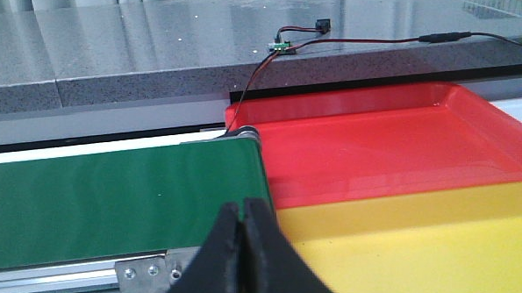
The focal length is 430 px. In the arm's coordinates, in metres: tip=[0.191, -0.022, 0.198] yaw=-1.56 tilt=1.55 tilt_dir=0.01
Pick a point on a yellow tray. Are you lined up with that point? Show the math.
Yellow tray: at (427, 263)
Spot straight below the gripper: below the picture
Error right in the picture ≈ 0.129 m
Error up in the picture ≈ 0.184 m
Picture right, in the arm's axes = (cos(yaw), sin(yaw)) = (cos(-1.56), sin(-1.56)) = (0.011, -1.000)
Picture up, in the arm's axes = (-sin(yaw), cos(yaw)) = (1.000, 0.011)
Move = error right × picture right + error up × picture up = 0.129 × (0.011, -1.000) + 0.184 × (1.000, 0.011) = (0.185, -0.127) m
Target = tip + move = (0.191, -0.022) + (0.185, -0.127) = (0.376, -0.149) m
Distance to move = √(0.185² + (-0.127)²) = 0.224 m
Lined up (within 0.02 m)? 0.224 ≥ 0.02, so no
